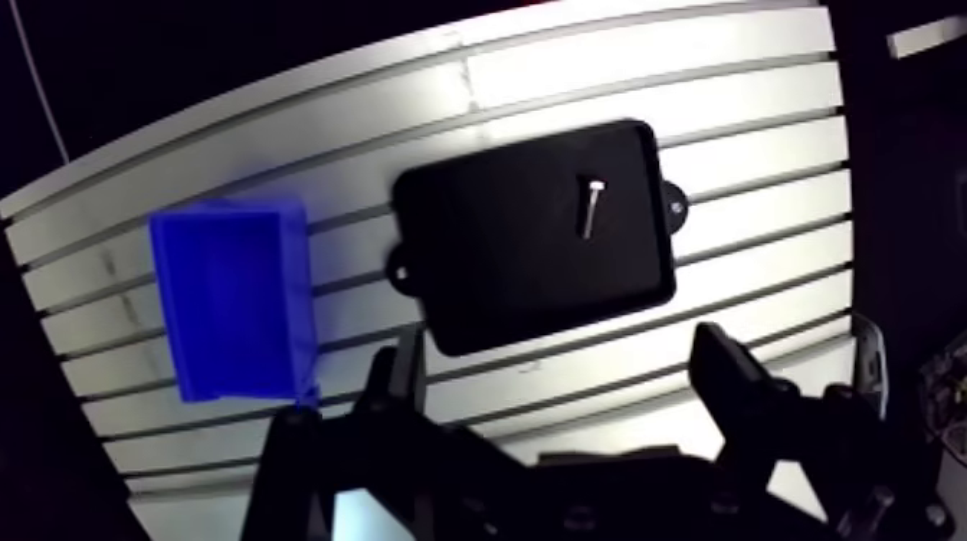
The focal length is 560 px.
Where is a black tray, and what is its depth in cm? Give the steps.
Position in the image: (511, 282)
Edges: (389, 274), (685, 200)
Size in the image = √((685 - 389)² + (274 - 200)²) = 305 px
Real size ≈ 24.0 cm
Distance from the camera = focal length · real size / size in the image = 560 · 24.0 / 305 = 44.1 cm
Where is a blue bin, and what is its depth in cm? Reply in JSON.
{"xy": [229, 246], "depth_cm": 42.2}
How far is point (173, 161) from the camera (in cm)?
40.0
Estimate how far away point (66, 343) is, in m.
0.448
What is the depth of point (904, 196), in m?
1.404
